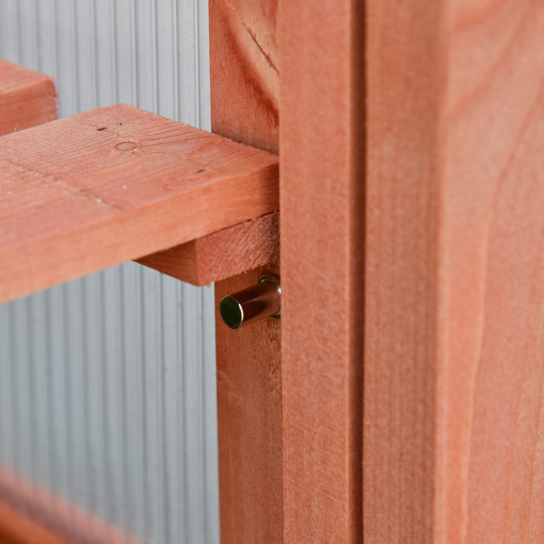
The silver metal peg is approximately 8 millimeters in width.
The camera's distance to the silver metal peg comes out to 266 millimeters.
